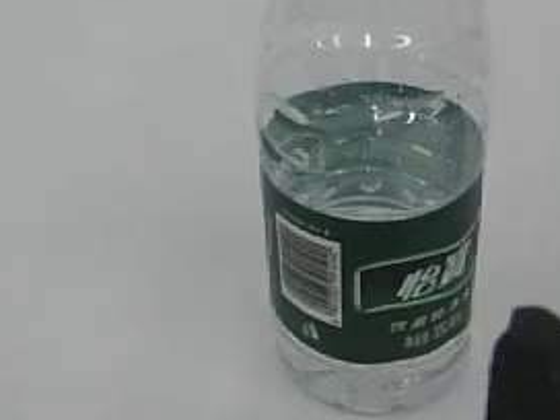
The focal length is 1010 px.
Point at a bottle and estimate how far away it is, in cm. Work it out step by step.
Position in the image: (371, 116)
Opposite edges: (258, 93), (484, 93)
Span in pixels = 484 - 258 = 226 px
Physical span: about 5.5 cm
Distance from the camera = focal length * physical span / span in pixels = 1010 * 5.5 / 226 = 24.6 cm
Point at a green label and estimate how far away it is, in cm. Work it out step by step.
Position in the image: (365, 291)
Opposite edges: (269, 269), (473, 271)
Span in pixels = sqrt((473 - 269)^2 + (271 - 269)^2) = 204 px
Physical span: about 5.4 cm
Distance from the camera = focal length * physical span / span in pixels = 1010 * 5.4 / 204 = 26.7 cm
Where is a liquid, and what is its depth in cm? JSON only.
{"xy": [353, 151], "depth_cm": 24.0}
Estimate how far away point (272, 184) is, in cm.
25.8
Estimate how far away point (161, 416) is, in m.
0.297
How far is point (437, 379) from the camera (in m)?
0.285
